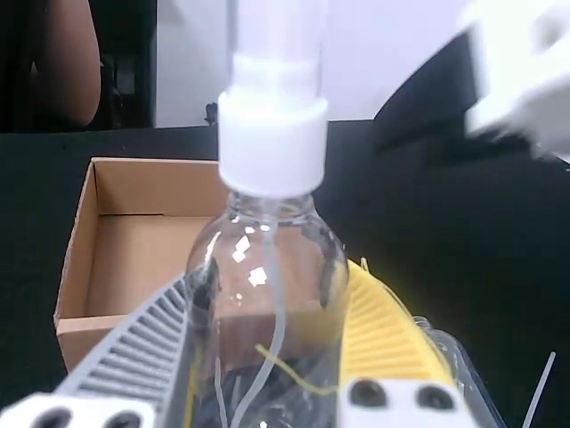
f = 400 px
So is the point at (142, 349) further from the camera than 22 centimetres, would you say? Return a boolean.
false
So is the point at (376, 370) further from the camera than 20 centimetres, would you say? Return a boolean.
false
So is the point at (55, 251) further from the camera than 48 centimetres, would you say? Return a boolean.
false
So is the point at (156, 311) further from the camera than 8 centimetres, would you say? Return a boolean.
true
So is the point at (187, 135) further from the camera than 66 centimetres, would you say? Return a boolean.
false
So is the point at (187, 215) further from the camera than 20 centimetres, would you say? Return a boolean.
true
